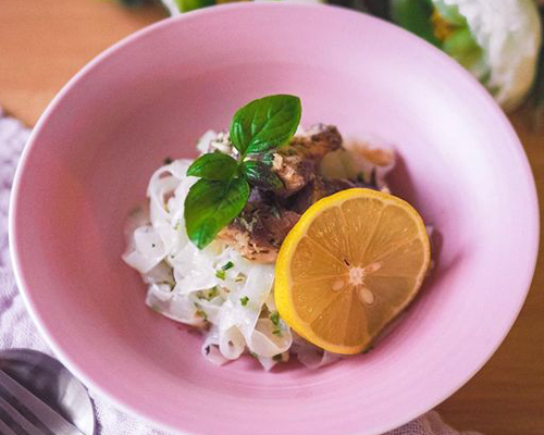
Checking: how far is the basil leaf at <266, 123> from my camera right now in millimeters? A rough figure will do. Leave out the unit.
359
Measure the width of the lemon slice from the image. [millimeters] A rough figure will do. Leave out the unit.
58
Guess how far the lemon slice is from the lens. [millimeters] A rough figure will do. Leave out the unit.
361
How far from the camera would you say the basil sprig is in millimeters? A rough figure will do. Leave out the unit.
362
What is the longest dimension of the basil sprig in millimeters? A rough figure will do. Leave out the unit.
60
